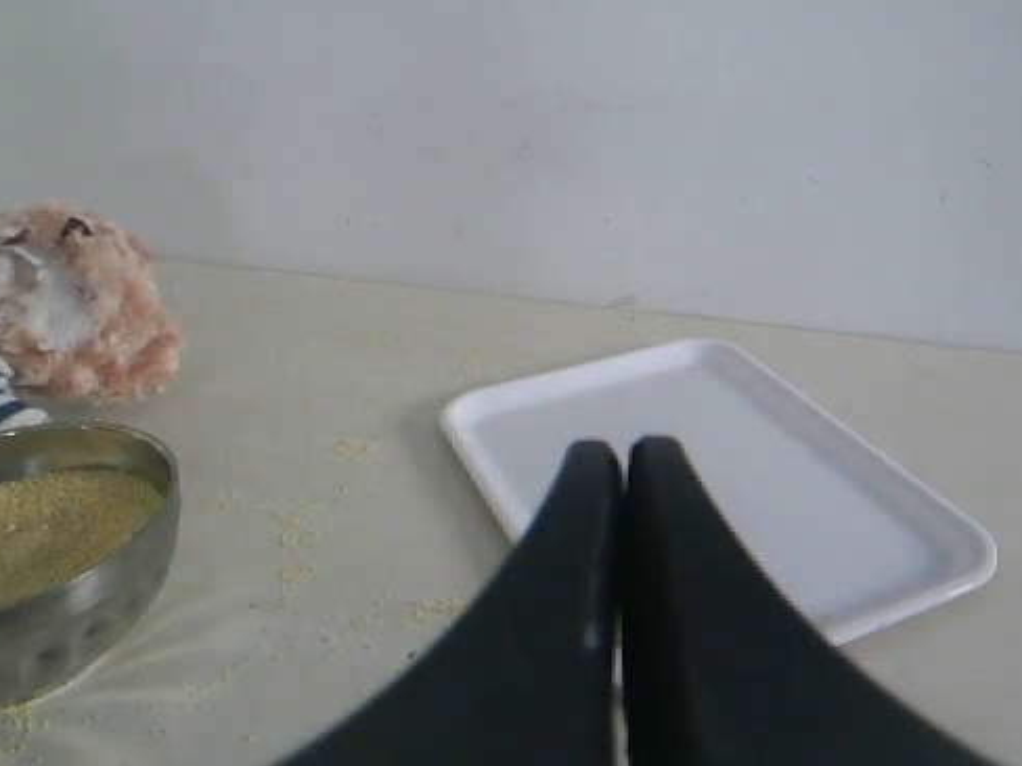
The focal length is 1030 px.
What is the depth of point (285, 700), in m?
0.402
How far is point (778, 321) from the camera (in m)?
0.705
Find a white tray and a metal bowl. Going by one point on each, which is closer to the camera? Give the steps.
White tray: pixel (855, 541), depth ≈ 48.6 cm
Metal bowl: pixel (28, 647), depth ≈ 36.7 cm
Compare the depths: 36.7 < 48.6
Answer: metal bowl
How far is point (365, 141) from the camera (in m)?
0.736
